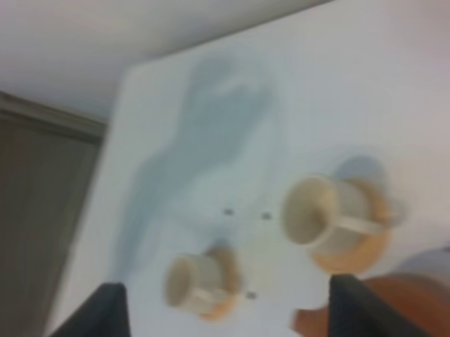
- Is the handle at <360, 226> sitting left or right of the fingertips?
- right
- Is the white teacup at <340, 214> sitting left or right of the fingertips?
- right
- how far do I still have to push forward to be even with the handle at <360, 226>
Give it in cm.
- 16.0 centimeters
